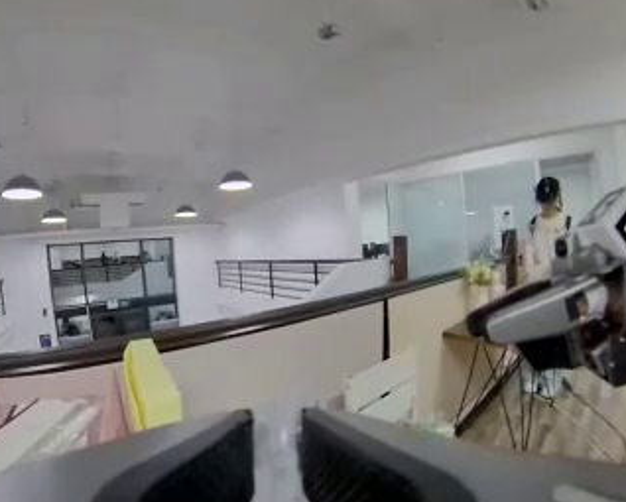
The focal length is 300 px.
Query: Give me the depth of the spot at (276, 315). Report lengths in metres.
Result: 0.89 m
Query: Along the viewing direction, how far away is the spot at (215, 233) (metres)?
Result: 6.97 m
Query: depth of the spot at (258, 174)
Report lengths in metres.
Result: 5.80 m
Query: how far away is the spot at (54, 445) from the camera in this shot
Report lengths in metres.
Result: 0.23 m
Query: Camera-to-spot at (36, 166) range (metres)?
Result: 3.74 m
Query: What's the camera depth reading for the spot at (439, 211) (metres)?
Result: 5.35 m
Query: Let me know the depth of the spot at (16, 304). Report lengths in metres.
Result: 4.28 m
